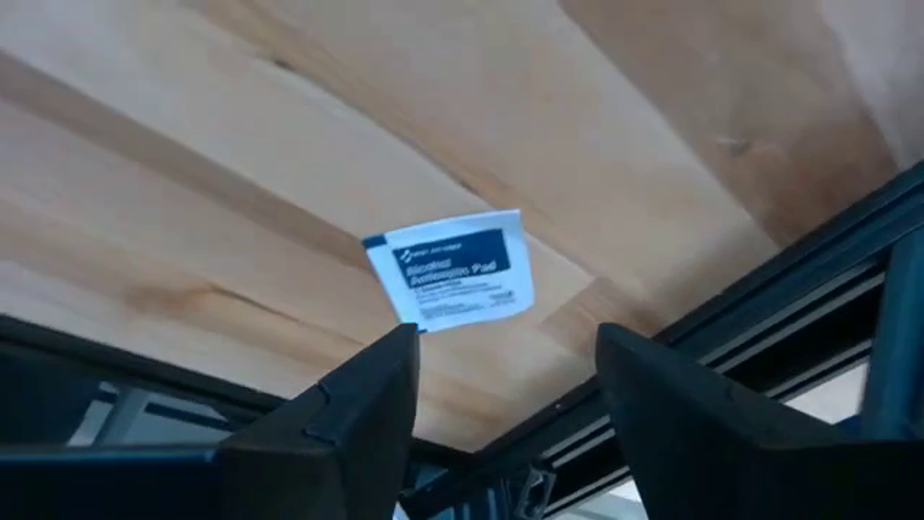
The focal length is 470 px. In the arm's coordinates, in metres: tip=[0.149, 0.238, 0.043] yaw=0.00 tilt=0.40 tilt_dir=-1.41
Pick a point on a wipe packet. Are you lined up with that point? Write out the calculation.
Wipe packet: pixel (451, 262)
Spot straight below the gripper: (494, 205)
Gap right in the image ~ -0.014 m
Gap up in the image ~ -0.022 m
Image right, in the arm's axes = (cos(yaw), sin(yaw)) = (cos(0.00), sin(0.00)) = (1.000, 0.000)
Image up, in the arm's axes = (-sin(yaw), cos(yaw)) = (0.000, 1.000)
Move = gap right * image right + gap up * image up = -0.014 * (1.000, 0.000) + (-0.022) * (0.000, 1.000) = (-0.014, -0.022) m
Goal = tip + move = (0.149, 0.238) + (-0.014, -0.022) = (0.135, 0.216) m
Length of the move = sqrt((-0.014)**2 + (-0.022)**2) = 0.026 m
Lined up (within 0.02 m)? 0.026 >= 0.02, so no
